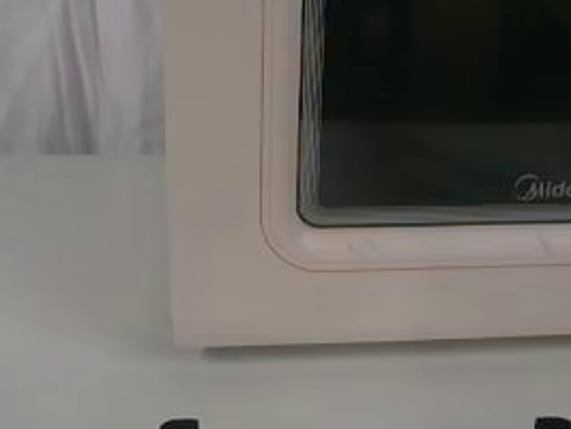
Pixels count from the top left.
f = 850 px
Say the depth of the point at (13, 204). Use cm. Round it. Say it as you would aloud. fifty-seven centimetres
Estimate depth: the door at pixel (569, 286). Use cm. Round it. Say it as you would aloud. thirty-nine centimetres
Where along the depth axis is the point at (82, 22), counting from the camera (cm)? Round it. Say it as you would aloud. sixty-eight centimetres
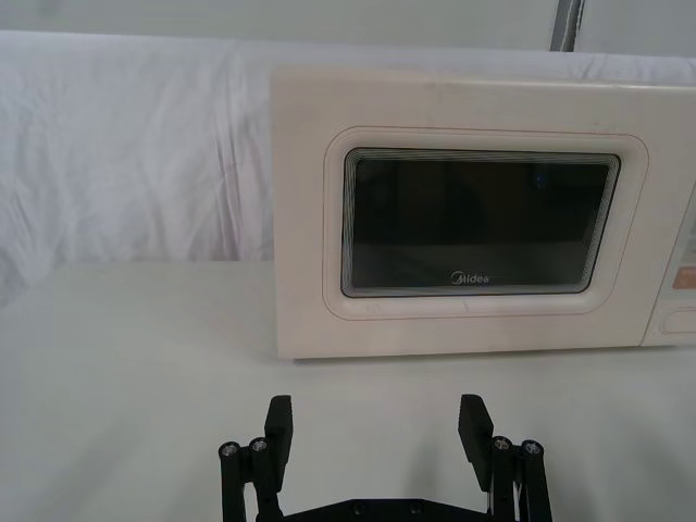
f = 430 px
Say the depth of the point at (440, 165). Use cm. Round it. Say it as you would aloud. thirty-three centimetres
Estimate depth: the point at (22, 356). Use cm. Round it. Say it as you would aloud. forty-one centimetres
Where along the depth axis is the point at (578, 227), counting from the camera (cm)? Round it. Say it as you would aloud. thirty-seven centimetres
